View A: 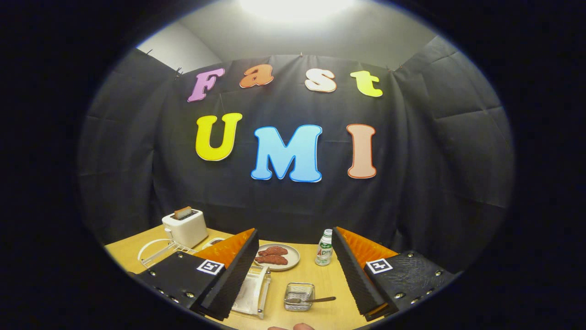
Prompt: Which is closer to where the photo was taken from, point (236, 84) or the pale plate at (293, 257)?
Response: the pale plate at (293, 257)

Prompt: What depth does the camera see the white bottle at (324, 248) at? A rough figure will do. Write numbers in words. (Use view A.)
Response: eighteen inches

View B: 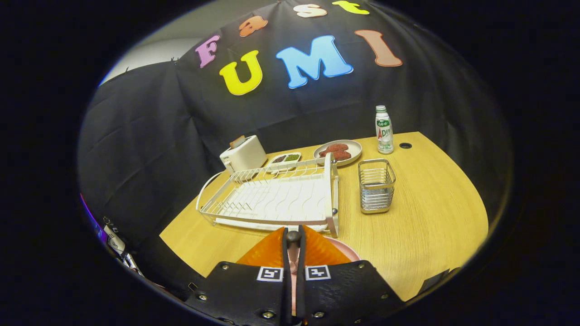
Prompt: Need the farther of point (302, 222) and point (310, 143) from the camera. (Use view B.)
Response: point (310, 143)

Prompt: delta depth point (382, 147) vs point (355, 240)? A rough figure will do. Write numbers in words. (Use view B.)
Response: nine inches

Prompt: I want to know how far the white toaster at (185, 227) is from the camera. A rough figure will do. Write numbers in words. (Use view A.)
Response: eighteen inches

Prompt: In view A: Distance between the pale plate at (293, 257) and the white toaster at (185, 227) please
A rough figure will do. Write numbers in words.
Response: nineteen inches

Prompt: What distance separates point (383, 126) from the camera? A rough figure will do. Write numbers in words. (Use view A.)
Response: twenty-six inches

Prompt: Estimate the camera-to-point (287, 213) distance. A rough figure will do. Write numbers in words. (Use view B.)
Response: fourteen inches

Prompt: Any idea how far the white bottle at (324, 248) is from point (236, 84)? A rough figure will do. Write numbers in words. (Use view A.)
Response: forty-two inches

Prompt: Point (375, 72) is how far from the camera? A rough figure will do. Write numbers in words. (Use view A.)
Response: twenty-seven inches

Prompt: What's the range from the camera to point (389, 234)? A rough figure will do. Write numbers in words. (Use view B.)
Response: eight inches

